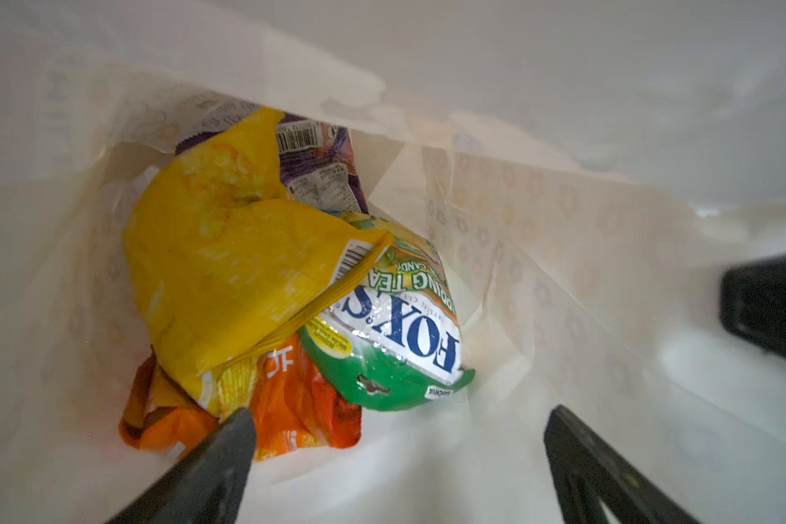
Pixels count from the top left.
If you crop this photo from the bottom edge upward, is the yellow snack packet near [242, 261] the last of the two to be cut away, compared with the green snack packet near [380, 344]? yes
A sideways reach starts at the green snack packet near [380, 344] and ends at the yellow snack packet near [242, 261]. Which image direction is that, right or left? left
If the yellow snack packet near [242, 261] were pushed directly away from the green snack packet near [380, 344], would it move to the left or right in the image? left
